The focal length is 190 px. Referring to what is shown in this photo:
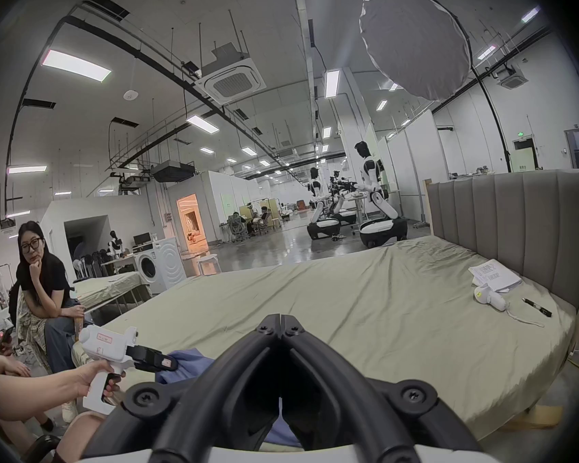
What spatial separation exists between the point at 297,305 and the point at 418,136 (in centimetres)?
329.1

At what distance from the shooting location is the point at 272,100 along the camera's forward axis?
6560mm

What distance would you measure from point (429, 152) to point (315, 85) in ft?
18.304

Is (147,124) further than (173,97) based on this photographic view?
Yes

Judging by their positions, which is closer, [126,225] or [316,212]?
[316,212]

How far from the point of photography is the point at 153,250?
2.489 meters

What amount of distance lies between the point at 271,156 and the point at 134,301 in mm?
8191

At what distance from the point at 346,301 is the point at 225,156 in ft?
31.724

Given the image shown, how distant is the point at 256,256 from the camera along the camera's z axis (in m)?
4.336

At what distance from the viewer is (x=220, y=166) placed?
8883 millimetres

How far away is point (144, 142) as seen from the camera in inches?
242.80

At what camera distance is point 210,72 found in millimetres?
2348

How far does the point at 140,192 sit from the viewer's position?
6.782m

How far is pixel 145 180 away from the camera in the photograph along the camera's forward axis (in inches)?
256.92

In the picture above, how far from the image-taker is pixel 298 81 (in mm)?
5767

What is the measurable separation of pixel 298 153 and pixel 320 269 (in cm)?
885.3

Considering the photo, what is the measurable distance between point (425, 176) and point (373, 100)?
6574 millimetres

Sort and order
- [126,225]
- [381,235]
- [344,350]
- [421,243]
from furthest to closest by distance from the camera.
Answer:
[126,225]
[381,235]
[421,243]
[344,350]

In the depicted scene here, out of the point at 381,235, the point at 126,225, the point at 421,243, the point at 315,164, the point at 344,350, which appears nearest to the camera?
the point at 344,350

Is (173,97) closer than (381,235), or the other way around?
(381,235)

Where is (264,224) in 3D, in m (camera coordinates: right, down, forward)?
(-1.044, -0.290, 8.159)

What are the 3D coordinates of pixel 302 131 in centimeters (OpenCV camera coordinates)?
(68.3, -485.7, 863.4)

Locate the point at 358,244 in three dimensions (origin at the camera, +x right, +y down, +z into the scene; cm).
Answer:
(118.7, 21.3, 322.2)
